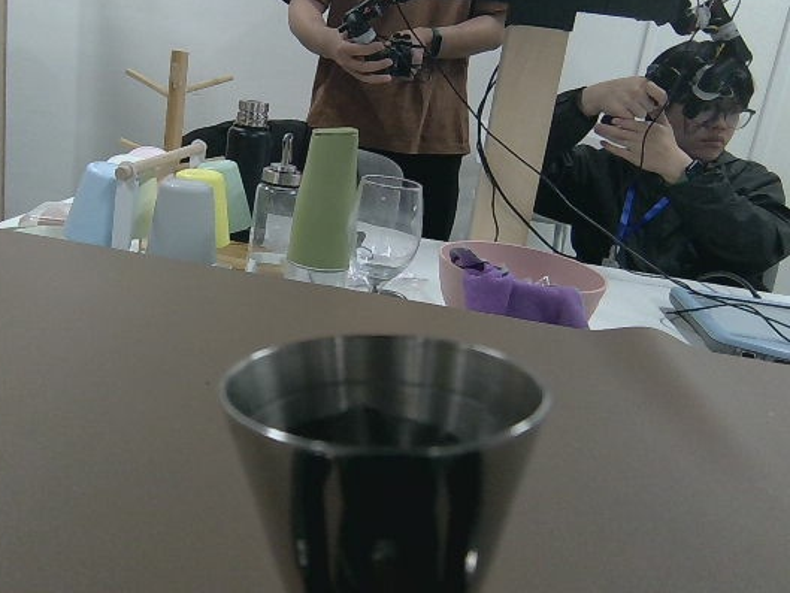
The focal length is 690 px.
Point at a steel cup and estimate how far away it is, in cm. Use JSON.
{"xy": [383, 460], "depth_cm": 16.2}
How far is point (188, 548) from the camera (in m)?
0.289
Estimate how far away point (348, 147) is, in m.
0.727
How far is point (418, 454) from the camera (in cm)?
16.1
